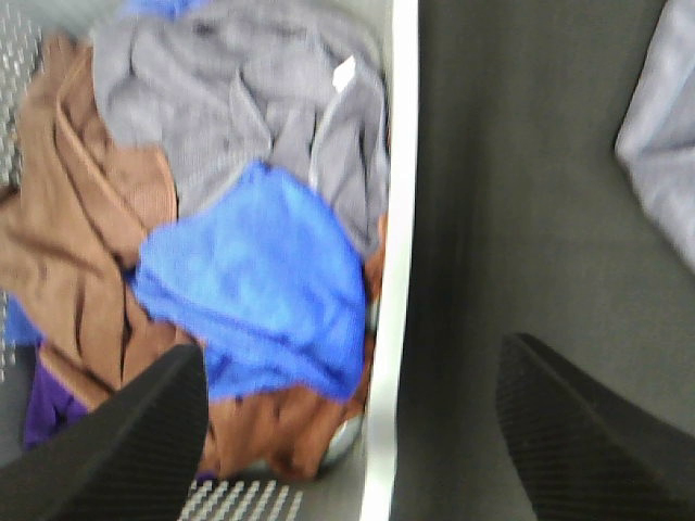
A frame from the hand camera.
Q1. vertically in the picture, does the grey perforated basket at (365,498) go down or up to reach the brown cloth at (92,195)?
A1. Up

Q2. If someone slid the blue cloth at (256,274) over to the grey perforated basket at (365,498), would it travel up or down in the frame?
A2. Down

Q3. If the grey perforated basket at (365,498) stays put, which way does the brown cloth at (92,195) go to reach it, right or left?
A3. Right

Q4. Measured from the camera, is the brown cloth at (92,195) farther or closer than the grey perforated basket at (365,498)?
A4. Farther

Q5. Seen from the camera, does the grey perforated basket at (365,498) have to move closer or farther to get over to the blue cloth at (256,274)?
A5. Farther

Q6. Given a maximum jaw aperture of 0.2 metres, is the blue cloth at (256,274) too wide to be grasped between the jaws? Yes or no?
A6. No

